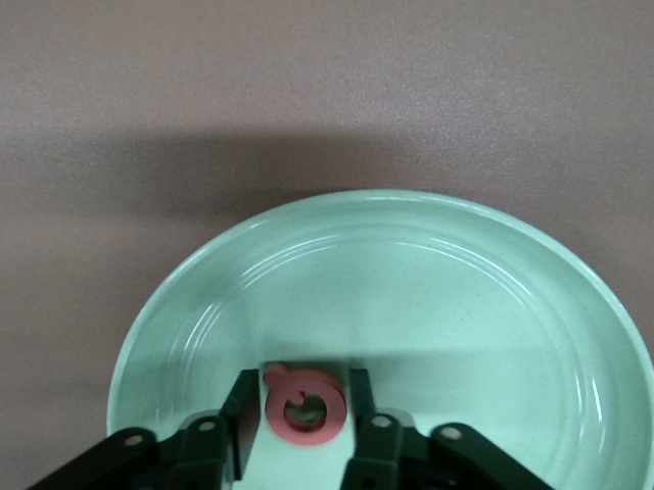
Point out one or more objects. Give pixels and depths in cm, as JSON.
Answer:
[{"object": "pink letter", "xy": [304, 407], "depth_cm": 15.5}]

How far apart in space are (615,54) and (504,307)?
0.306ft

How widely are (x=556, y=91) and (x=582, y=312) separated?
0.078 meters

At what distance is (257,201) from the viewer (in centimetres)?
14.7

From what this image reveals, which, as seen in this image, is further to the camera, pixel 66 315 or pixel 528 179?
pixel 66 315

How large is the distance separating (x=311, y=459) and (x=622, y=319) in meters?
0.133

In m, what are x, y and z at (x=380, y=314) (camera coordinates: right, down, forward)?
(0.020, 0.026, 0.152)

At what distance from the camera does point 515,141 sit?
0.138 m

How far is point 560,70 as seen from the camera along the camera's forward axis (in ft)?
0.433

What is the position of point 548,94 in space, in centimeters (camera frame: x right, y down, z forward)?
(7.5, -5.2, 13.4)

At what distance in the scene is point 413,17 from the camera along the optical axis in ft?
0.426

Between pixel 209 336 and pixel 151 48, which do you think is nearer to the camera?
pixel 151 48

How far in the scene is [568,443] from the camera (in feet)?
0.514

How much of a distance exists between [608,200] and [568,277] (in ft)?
0.108

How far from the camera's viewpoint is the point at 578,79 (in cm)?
13.2

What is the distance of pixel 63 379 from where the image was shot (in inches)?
6.62

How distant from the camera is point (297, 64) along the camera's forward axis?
0.135 meters
